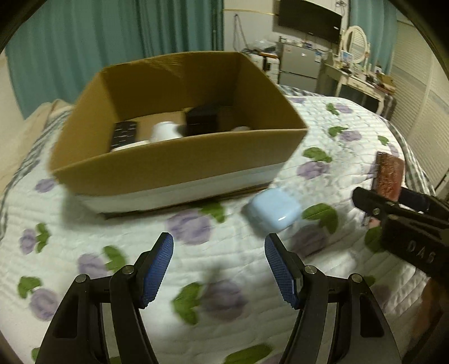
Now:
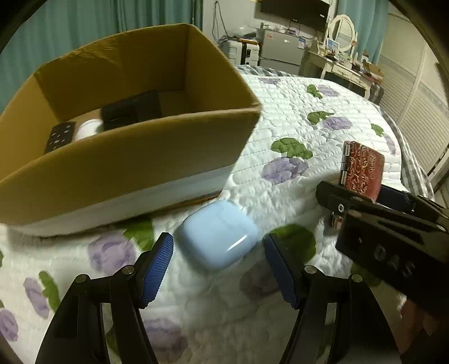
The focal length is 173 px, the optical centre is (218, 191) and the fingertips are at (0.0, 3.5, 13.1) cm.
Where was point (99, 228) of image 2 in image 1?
[173, 207]
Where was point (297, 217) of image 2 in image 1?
[325, 199]
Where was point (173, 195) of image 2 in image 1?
[235, 183]
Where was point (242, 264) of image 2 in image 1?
[290, 230]
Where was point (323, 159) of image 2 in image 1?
[340, 162]
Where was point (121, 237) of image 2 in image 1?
[196, 213]
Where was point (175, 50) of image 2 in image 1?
[228, 71]
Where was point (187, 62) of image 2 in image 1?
[237, 82]
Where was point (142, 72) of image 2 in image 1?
[200, 87]
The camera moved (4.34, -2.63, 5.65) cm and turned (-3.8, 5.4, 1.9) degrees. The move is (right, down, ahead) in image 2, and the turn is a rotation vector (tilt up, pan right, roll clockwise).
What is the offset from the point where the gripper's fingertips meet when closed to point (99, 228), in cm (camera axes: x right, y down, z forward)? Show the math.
Same point in image 1: (173, 207)
Lens distortion: too large to triangulate
Depth ≈ 12.6 cm
Right of the camera ≈ -10.6 cm
Down from the camera ≈ 3.4 cm
From the fingertips = (right, down, depth) - fingertips = (-10.6, 3.4, 12.6) - (0.0, 3.5, 13.1) = (-10.6, -0.1, -0.5) cm
If I closed now, would that point be between the fingertips? no
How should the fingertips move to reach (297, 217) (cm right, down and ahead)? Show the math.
Same point in image 1: (325, 199)
Lens distortion: large, but it has little effect on this depth
Without the rotation = (325, 199) rotated by (3.8, -5.4, -1.9) degrees = (304, 184)
Shift in y = 184 - 217 = -33 px
Pixels from centre = 184 - 191 = -7 px
Depth = (focal length × move down - pixels from centre × move ahead) / shift = (173 × (-2.63) - (-7) × 5.65) / (-33) = (-454.99 - (-39.55)) / (-33) = -415.44 / (-33) = 12.6 cm
Right of the camera ≈ 6.2 cm
Down from the camera ≈ 2.1 cm
From the fingertips = (right, down, depth) - fingertips = (6.2, 2.1, 12.6) - (0.0, 3.5, 13.1) = (6.2, -1.4, -0.5) cm
If I closed now, would that point be between the fingertips? no
